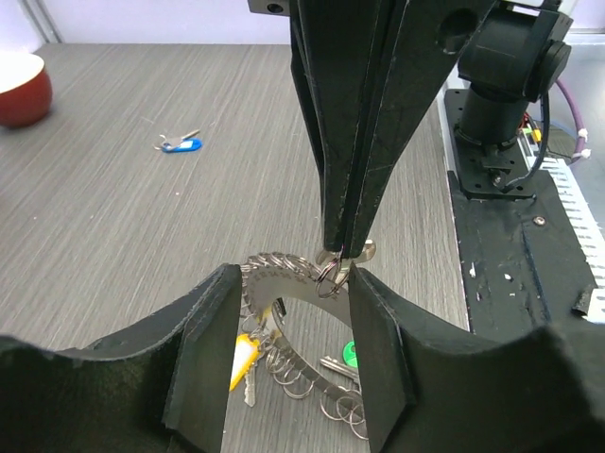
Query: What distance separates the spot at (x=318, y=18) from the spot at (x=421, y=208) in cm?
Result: Approximately 31.1 cm.
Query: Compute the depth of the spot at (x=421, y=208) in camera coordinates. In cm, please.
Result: Approximately 36.9 cm.
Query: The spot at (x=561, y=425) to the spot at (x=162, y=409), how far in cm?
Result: Approximately 5.8 cm.
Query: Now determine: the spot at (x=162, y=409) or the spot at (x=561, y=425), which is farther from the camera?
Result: The spot at (x=162, y=409).
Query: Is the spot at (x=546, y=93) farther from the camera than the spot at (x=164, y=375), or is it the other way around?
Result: The spot at (x=546, y=93).
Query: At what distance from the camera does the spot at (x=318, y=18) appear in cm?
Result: Approximately 8.1 cm.
